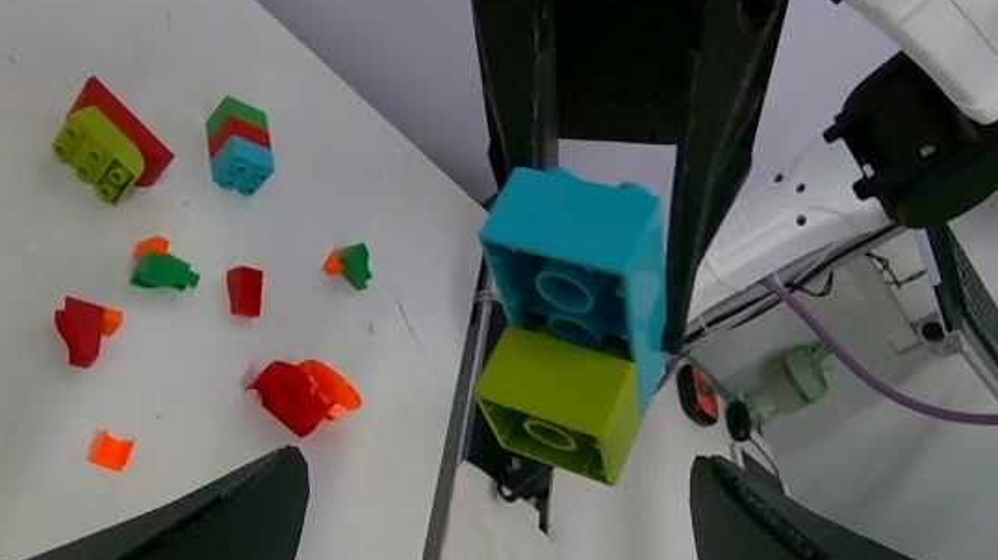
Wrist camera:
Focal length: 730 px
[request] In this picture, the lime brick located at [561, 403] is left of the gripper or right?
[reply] Right.
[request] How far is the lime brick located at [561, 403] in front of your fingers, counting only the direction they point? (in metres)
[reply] 0.010 m.
